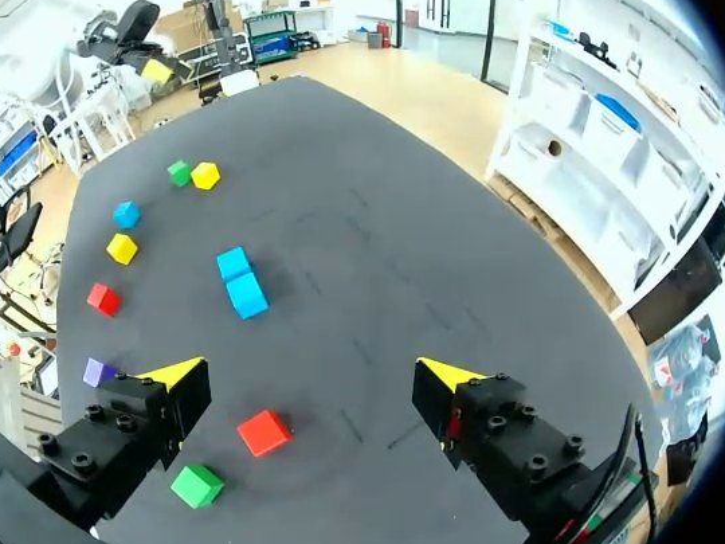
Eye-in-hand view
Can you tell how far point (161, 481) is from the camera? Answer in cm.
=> ~16.4 centimetres
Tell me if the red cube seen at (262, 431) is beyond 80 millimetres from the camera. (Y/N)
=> Y
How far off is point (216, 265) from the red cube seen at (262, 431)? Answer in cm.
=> ~20.2 centimetres
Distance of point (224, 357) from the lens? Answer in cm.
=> ~24.5 centimetres
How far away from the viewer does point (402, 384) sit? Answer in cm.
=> ~24.4 centimetres
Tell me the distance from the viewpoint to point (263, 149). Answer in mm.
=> ~431 millimetres
